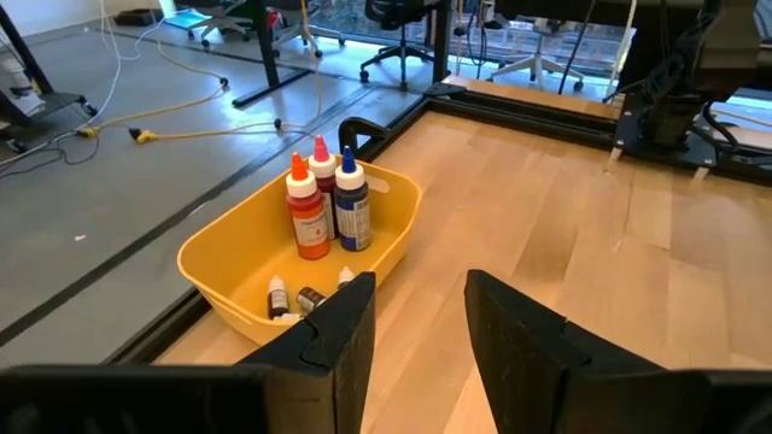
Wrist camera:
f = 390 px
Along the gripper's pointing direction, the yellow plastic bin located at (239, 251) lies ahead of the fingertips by 25 cm.
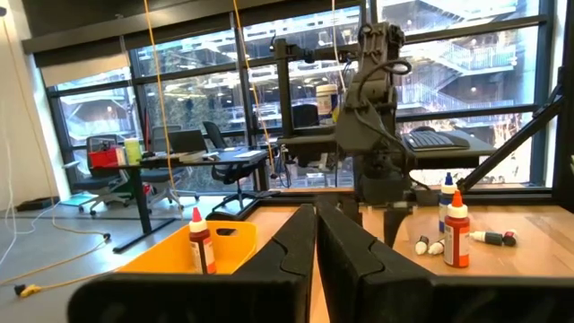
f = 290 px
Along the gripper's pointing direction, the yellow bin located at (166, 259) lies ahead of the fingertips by 28 cm.
